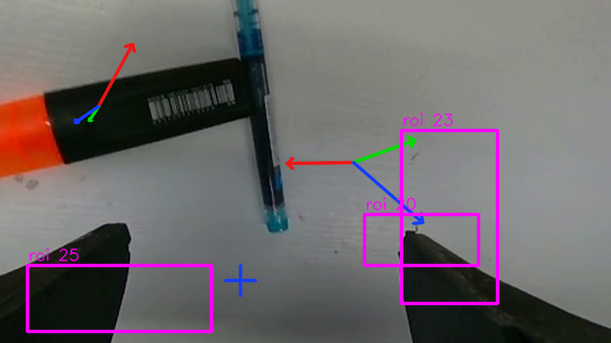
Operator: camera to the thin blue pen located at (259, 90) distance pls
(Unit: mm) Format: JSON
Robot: {"estimate_mm": 213}
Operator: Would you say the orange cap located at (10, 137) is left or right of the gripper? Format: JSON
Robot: {"estimate": "left"}
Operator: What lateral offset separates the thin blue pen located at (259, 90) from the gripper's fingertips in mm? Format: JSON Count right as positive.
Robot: {"right_mm": -4}
